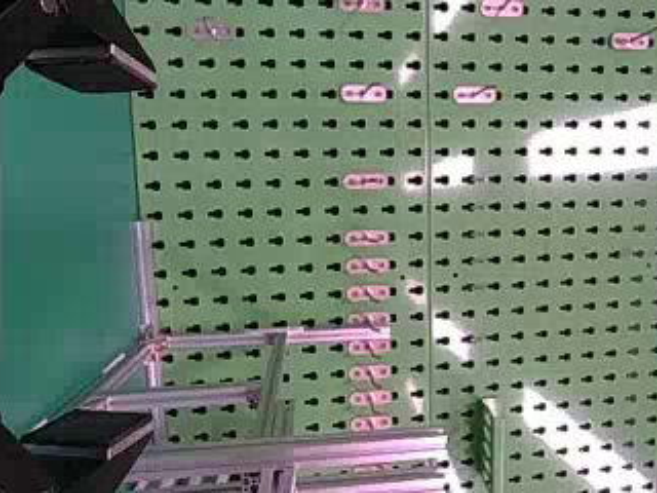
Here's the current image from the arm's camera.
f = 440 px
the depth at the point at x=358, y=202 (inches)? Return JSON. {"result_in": 31.0}
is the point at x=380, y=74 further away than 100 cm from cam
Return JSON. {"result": false}
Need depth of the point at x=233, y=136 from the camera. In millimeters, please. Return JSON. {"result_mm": 768}
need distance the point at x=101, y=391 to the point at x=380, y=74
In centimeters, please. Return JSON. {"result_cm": 63.7}
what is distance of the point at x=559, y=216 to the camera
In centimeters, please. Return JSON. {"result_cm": 80.7}
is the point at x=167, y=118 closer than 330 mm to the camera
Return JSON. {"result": false}
